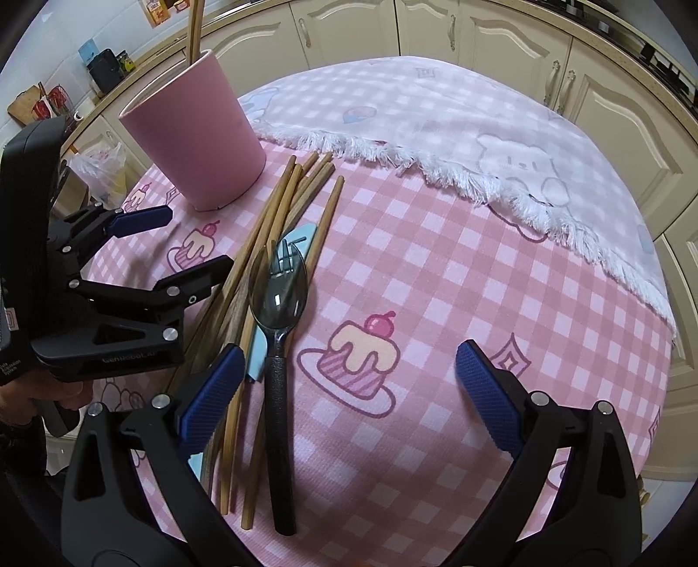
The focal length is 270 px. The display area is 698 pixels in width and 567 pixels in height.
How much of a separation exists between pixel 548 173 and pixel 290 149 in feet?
0.692

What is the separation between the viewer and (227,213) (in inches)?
7.53

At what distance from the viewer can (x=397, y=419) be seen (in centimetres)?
11.5

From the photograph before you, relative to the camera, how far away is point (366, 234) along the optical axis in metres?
0.161

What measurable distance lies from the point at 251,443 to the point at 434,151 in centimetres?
22.3

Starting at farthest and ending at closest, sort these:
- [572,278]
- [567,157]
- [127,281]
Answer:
[127,281] → [567,157] → [572,278]

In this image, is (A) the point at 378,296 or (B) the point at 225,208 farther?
(B) the point at 225,208

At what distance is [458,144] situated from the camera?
0.589 feet

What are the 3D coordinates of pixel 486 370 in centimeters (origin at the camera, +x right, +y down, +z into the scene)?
(5.0, 3.8, 8.6)

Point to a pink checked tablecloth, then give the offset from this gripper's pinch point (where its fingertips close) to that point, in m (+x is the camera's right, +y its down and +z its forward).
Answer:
(436,271), offset (0.046, -0.035, 0.015)

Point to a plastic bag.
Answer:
(98, 168)

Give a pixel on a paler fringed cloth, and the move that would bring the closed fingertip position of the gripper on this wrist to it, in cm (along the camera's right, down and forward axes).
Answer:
(436, 114), offset (7.3, -17.1, 7.0)

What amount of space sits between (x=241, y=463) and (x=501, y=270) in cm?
18.4

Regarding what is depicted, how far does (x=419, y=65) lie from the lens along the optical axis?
0.244 metres

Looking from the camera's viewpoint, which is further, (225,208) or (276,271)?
(225,208)

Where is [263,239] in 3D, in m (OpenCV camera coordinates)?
(-0.056, -0.018, 0.165)

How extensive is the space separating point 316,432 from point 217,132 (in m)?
0.192

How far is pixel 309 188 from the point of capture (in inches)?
7.20

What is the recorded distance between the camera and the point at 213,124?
14.2 cm

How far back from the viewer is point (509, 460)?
0.303 ft
